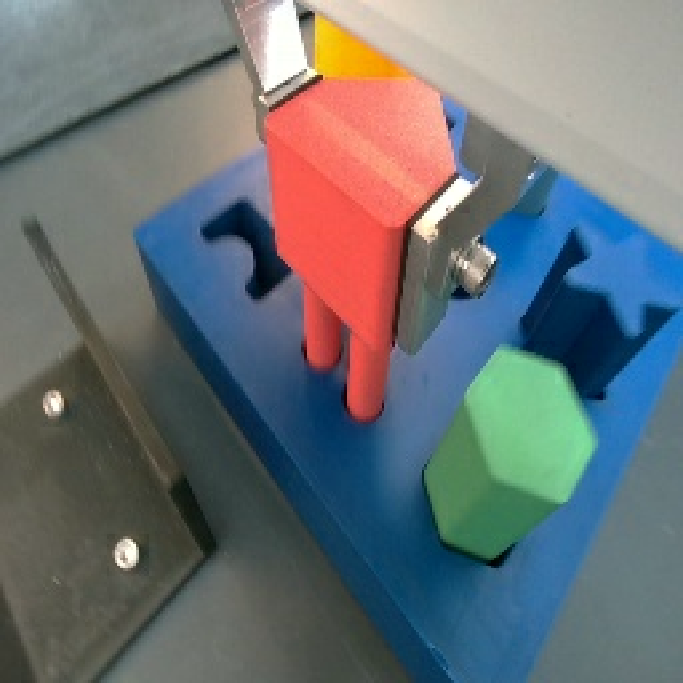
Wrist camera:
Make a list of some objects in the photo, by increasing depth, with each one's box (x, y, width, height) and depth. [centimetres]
green hexagonal block: [424, 347, 174, 213]; 12.4 cm
blue star block: [520, 227, 163, 171]; 15.7 cm
black metal bracket: [0, 221, 213, 462]; 19.4 cm
yellow block: [315, 16, 96, 61]; 20.5 cm
blue board with holes: [136, 152, 547, 531]; 20.7 cm

